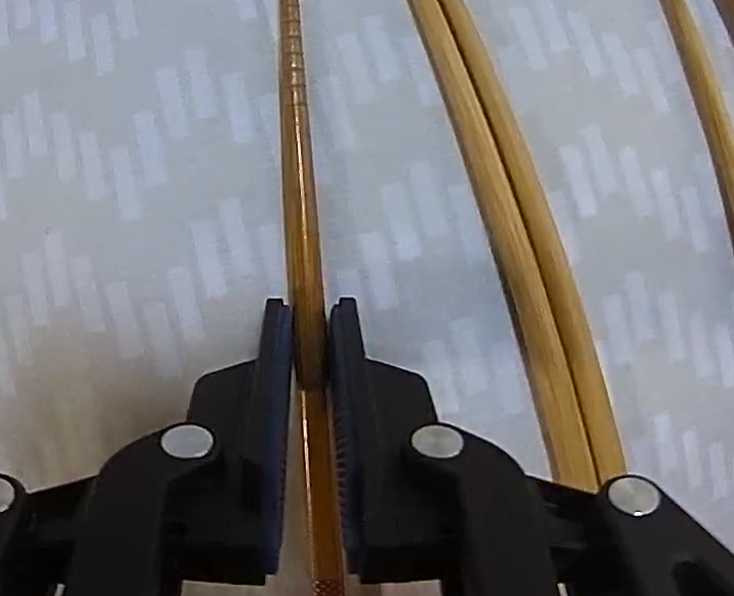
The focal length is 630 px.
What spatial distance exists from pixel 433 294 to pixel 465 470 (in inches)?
2.32

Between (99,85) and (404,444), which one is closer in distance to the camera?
(404,444)

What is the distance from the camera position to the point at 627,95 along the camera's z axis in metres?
0.137

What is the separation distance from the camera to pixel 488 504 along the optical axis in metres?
0.076

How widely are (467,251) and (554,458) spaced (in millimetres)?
52

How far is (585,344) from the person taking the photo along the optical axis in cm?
13.6

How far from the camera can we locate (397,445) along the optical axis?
0.090 m

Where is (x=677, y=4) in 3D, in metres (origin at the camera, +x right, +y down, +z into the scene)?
(0.082, -0.070, 0.135)

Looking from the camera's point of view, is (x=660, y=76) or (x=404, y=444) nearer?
(x=404, y=444)

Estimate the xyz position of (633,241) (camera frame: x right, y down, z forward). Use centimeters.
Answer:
(6.2, -1.1, 13.8)

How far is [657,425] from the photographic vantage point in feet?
0.458

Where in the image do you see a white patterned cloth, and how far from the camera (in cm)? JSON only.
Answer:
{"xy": [3, 108], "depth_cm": 13.0}

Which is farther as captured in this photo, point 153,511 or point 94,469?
point 94,469

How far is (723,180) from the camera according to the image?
13.9 centimetres

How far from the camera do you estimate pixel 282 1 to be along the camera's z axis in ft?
0.434

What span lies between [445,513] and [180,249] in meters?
0.083

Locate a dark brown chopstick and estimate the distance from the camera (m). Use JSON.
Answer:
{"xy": [295, 67], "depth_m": 0.132}

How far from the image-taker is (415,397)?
0.327 ft

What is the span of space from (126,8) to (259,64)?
0.119ft
